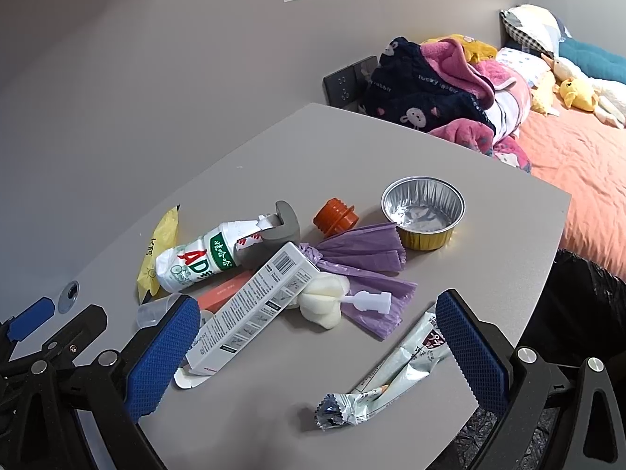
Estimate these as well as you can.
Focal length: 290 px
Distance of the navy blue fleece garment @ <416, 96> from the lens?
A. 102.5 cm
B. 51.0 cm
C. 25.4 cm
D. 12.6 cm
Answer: B. 51.0 cm
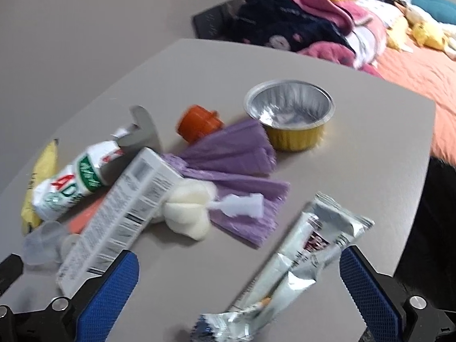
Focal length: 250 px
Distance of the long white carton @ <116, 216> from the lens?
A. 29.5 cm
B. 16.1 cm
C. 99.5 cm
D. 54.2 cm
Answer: B. 16.1 cm
